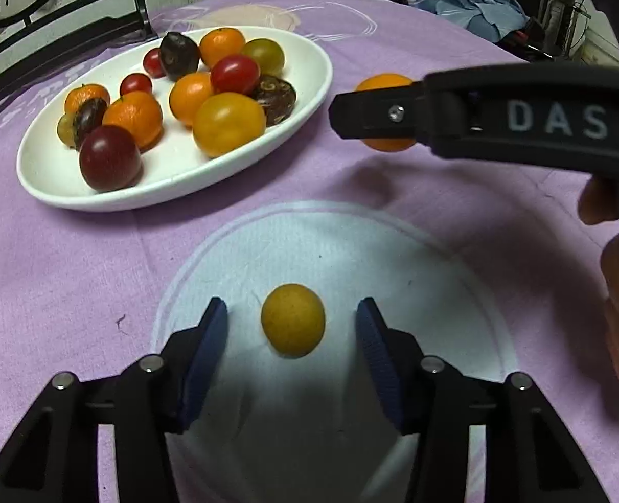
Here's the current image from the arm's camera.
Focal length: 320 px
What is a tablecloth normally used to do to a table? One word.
Covering
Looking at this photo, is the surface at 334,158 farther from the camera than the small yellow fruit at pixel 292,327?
yes
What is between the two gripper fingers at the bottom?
A small round yellowish fruit is between the two gripper fingers.
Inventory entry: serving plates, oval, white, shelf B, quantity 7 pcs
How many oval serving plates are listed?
The inventory lists 7 pcs of oval serving plates.
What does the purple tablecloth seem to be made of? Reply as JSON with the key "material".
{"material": "fabric"}
